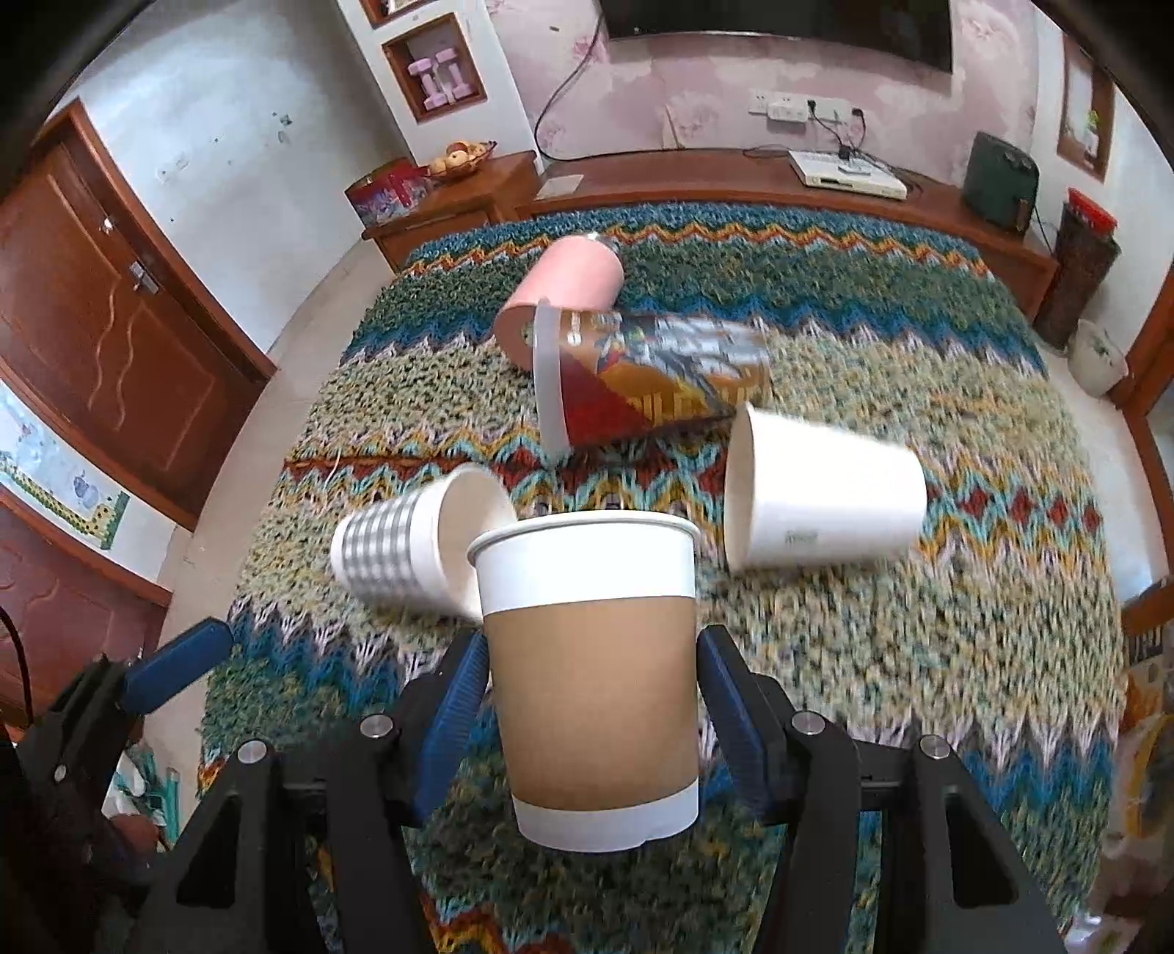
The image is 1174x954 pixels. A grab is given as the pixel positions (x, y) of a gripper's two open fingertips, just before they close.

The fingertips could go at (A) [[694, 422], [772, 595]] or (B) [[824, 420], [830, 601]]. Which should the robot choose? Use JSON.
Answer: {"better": "B", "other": "slips"}

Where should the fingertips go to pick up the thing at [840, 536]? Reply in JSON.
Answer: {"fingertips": [[801, 418], [810, 594]]}

